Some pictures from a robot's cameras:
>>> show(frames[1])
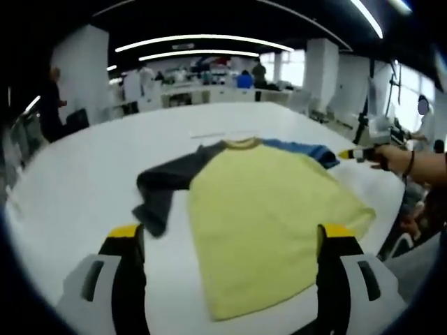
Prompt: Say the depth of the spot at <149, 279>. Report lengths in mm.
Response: 136 mm from the camera.

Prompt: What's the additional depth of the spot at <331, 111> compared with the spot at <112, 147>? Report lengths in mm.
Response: Approximately 2382 mm.

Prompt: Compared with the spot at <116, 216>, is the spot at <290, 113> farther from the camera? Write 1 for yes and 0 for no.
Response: 1

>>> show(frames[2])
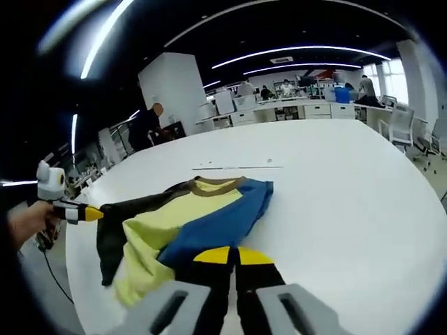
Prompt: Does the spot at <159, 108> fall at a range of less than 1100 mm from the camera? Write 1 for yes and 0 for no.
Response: 0

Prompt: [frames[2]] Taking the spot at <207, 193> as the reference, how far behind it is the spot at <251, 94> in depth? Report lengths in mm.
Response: 1794 mm more distance.

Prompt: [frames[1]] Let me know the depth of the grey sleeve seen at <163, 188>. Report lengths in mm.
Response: About 283 mm from the camera.

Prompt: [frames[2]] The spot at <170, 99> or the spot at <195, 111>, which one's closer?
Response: the spot at <170, 99>

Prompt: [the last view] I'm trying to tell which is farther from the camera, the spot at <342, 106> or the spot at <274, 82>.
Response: The spot at <274, 82> is further away.

